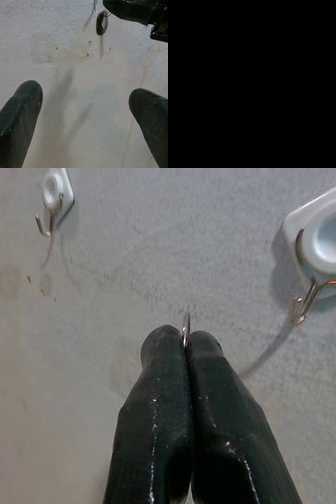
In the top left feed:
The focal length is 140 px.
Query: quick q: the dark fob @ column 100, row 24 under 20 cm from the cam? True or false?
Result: False
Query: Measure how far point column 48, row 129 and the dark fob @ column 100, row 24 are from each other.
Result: About 27.2 cm
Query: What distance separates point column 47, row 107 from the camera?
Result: About 32.0 cm
